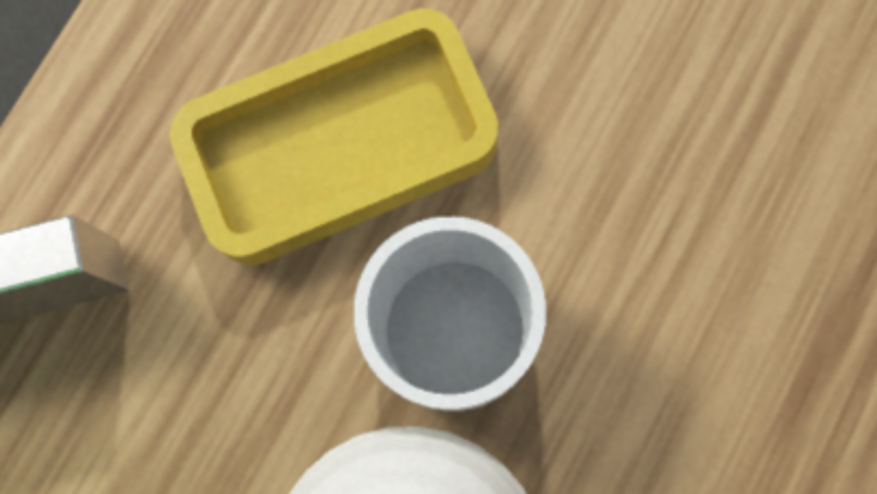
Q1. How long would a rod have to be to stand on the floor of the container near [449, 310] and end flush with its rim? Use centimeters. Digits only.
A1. 3.7

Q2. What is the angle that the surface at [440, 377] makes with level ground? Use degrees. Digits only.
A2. 0

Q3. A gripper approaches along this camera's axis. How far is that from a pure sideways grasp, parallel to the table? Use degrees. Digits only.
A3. 80

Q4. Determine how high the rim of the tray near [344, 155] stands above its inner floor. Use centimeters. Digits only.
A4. 0.9

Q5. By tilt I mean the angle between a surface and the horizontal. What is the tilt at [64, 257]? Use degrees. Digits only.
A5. 2

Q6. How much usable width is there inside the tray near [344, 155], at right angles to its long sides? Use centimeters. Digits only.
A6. 3.0

